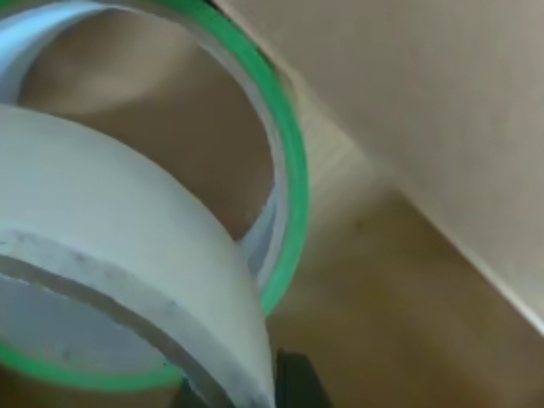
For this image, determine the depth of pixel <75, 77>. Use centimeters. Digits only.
17.2
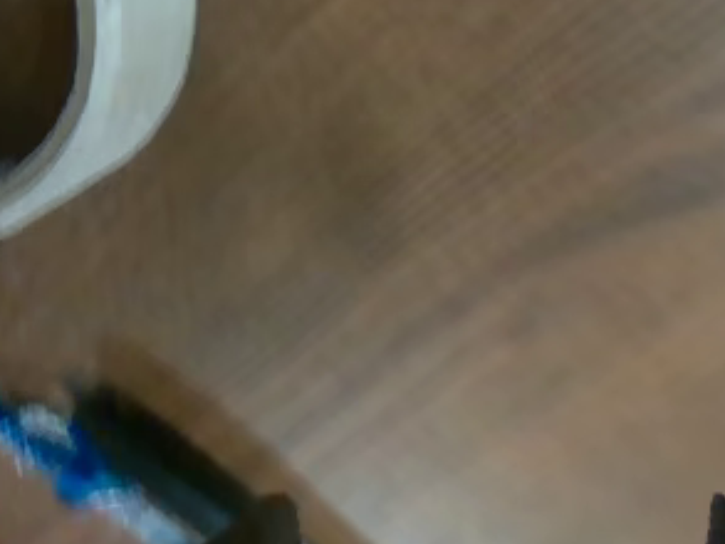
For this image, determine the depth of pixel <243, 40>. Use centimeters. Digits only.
14.9
